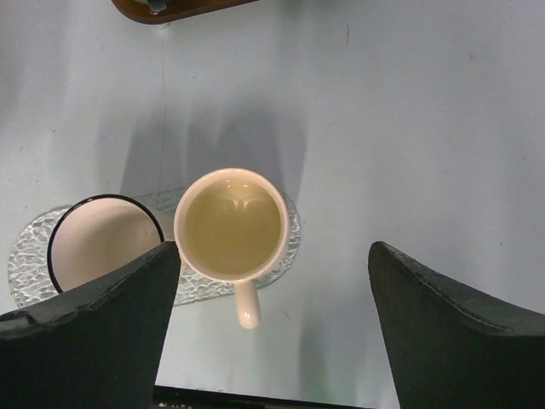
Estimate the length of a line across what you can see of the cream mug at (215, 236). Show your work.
Actual size ≈ 8.8 cm
Edges: (173, 220), (279, 261)
Size in the image = √((279 - 173)² + (261 - 220)²) = 114 px
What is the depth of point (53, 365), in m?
0.065
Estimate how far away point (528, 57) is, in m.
0.399
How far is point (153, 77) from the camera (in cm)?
39.2
